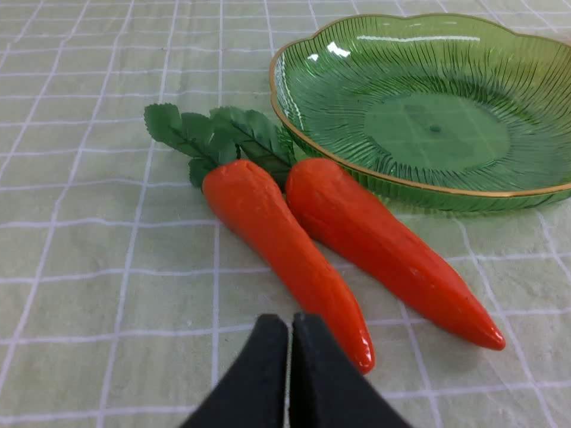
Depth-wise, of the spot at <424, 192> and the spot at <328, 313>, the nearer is the spot at <328, 313>.
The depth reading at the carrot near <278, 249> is 271 mm.
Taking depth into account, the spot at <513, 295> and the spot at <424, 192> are 70 mm apart.
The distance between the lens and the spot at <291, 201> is 304 mm.
